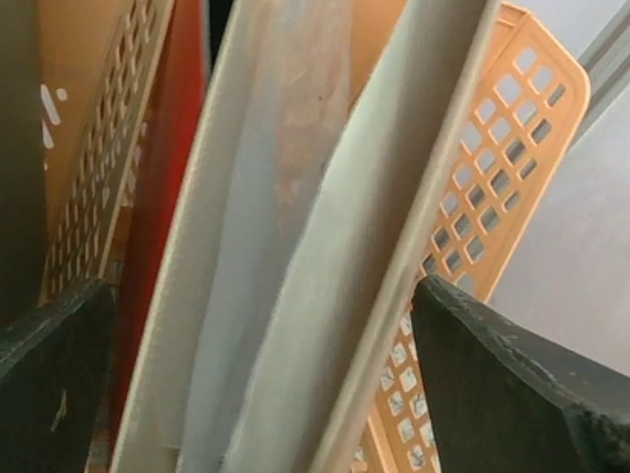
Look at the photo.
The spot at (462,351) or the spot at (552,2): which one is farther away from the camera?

The spot at (552,2)

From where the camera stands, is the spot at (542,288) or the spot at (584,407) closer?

The spot at (584,407)

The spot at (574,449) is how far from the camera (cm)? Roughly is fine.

About 8 cm

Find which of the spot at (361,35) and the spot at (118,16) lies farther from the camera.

The spot at (361,35)

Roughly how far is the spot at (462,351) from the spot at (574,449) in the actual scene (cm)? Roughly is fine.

About 4 cm

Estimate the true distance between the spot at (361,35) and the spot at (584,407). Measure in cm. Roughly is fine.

About 35 cm

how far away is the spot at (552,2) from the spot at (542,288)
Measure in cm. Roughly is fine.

About 23 cm

